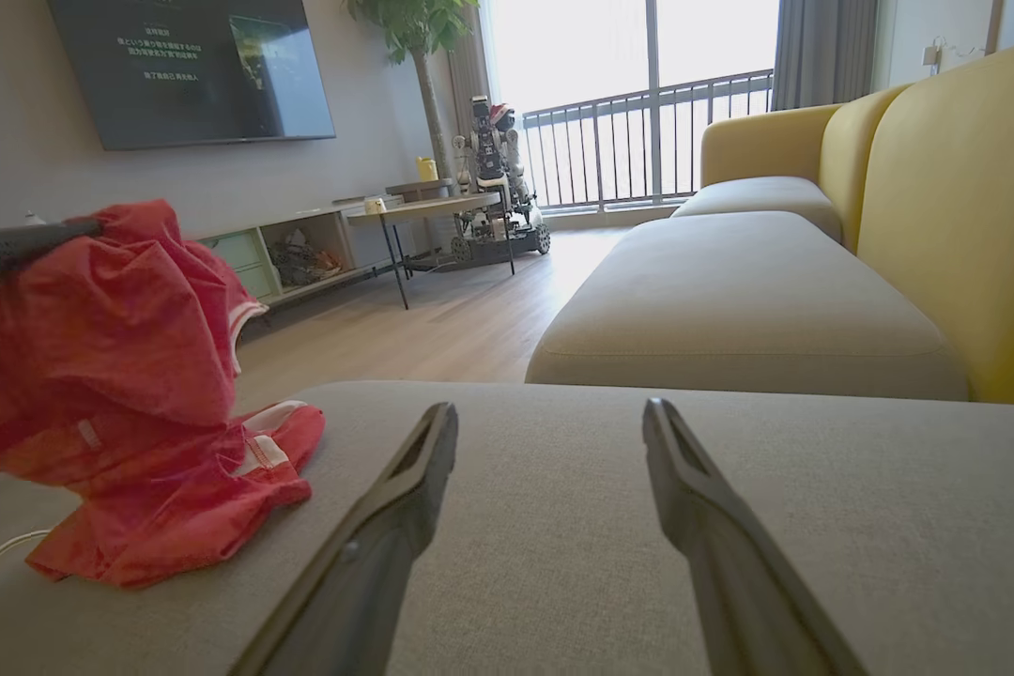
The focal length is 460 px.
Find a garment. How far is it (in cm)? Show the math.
Location: (120, 376)
Endpoints: (34, 263), (227, 557)
Apparent size = √((227 - 34)² + (557 - 263)²) = 352 px
True size ≈ 22.7 cm
Distance from the camera = focal length × true size / apparent size = 460 × 22.7 / 352 = 29.7 cm
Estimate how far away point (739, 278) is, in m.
0.799
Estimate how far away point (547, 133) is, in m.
3.971
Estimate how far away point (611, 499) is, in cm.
29.5
